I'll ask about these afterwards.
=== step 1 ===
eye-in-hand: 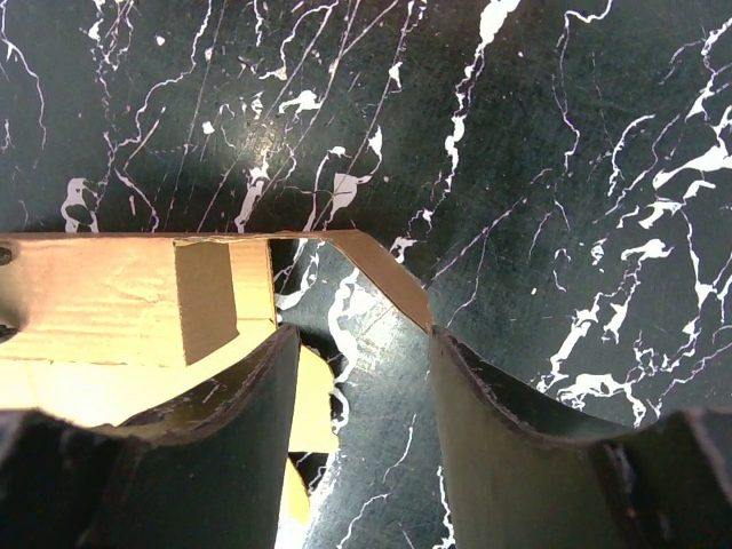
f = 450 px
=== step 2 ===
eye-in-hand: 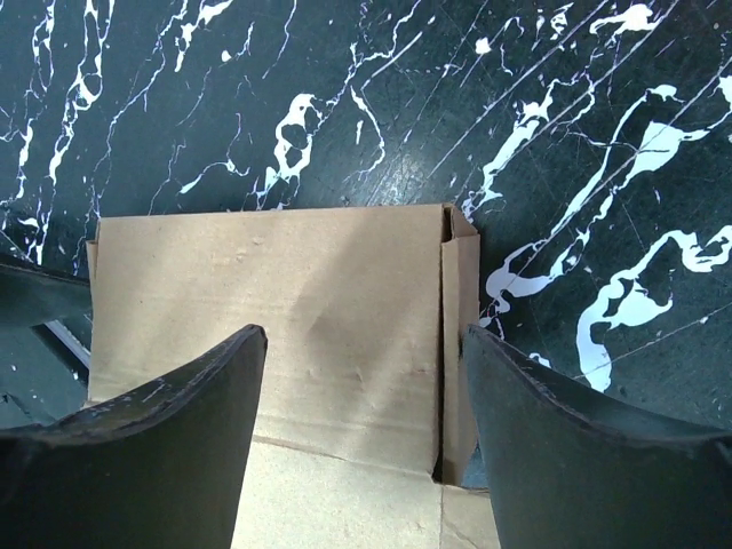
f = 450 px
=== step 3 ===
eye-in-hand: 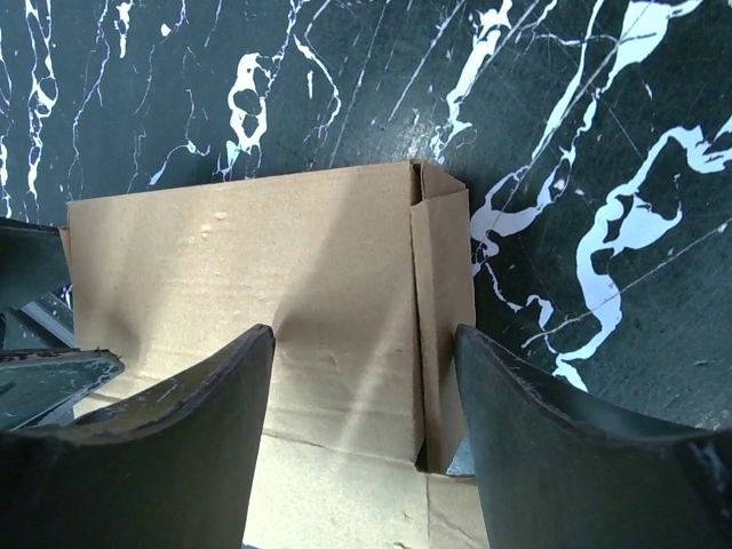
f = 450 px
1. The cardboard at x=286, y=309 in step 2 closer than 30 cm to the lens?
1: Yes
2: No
1
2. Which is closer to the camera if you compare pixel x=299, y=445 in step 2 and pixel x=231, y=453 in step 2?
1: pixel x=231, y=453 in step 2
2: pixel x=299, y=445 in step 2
1
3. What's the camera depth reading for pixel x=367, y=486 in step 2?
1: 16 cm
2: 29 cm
1
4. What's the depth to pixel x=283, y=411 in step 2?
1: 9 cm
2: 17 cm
2
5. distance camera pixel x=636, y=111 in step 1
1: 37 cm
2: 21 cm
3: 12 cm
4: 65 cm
2
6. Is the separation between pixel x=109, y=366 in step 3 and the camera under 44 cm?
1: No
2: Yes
2
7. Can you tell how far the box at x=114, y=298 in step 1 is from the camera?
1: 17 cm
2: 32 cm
1
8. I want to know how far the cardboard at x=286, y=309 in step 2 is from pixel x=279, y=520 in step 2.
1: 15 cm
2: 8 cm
2
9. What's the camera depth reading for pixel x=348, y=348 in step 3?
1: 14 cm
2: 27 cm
1
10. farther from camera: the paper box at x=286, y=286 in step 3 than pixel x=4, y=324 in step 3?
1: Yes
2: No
2
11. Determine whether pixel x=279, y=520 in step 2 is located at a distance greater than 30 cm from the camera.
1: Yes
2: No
2
